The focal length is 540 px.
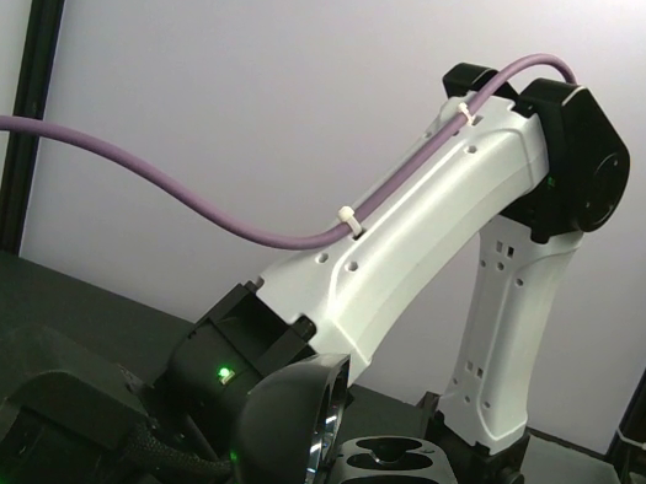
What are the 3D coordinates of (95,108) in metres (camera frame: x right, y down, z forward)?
(-0.335, -0.200, 0.839)

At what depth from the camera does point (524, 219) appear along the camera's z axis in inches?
13.82

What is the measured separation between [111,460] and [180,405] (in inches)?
2.06

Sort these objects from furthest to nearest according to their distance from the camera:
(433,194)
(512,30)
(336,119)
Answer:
(336,119) → (512,30) → (433,194)

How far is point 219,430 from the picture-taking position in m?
0.24

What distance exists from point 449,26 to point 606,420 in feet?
1.96

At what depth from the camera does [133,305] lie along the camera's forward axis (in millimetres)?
836

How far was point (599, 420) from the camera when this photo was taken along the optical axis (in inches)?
28.71

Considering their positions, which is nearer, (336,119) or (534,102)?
(534,102)

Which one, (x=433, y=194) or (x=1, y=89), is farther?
(x=1, y=89)

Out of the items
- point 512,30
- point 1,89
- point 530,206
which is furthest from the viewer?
point 1,89

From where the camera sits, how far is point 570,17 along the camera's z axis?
648 mm

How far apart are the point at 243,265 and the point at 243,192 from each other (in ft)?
0.36

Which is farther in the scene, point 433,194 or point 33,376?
point 433,194

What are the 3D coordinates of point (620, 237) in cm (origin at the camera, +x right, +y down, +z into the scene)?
(40.3, -0.6, 67.9)

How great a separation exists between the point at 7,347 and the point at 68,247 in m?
0.73

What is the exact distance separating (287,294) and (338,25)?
21.98 inches

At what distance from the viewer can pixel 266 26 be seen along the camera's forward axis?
752mm

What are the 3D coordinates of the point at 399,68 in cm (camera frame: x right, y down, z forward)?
(10.4, -23.6, 71.4)

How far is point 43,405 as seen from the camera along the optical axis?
197mm

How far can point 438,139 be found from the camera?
11.78 inches

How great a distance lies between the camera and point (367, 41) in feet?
2.36

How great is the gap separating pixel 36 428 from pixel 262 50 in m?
0.65
